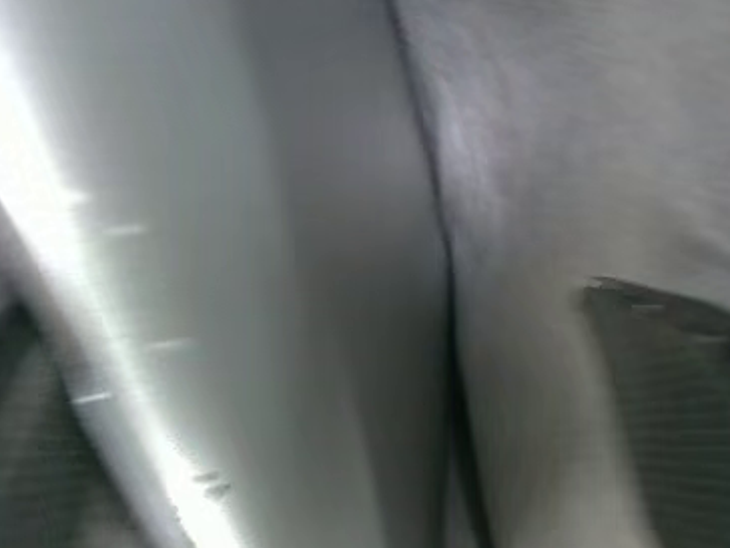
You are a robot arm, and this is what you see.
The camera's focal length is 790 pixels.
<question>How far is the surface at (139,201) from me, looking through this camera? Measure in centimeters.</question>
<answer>8.0</answer>
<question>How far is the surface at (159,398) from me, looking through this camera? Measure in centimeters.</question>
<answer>8.4</answer>
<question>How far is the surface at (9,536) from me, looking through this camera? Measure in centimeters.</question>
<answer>6.9</answer>
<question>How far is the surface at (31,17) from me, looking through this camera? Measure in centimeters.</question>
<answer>6.9</answer>
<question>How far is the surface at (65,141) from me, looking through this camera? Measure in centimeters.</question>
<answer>7.2</answer>
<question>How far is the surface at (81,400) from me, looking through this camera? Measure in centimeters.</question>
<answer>8.2</answer>
